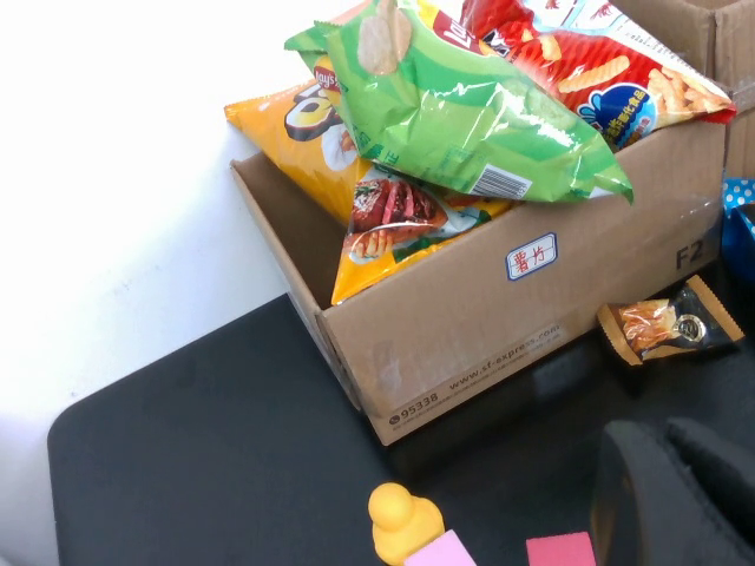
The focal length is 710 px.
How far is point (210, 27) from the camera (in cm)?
52.3
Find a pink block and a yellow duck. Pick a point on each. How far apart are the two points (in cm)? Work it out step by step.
Pink block: at (568, 548), depth ≈ 41.6 cm
Yellow duck: at (407, 521), depth ≈ 44.9 cm
Offset in the image plane ≈ 9.1 cm
Depth offset = 44.9 − 41.6 = 3.3 cm
Straight-line distance = √(offset in the image plane² + depth offset²) = √(9.1² + 3.3²) = 9.7 cm
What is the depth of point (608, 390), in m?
0.509
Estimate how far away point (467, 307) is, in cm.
46.8
